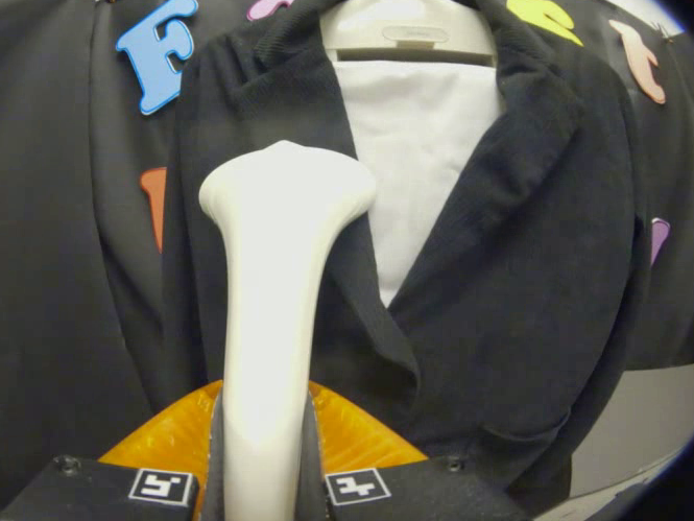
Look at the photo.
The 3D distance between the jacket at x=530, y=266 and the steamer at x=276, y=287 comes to 0.168 m.
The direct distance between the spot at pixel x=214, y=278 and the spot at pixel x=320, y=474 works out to 0.206 m.
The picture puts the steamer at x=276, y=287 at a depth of 0.126 m.
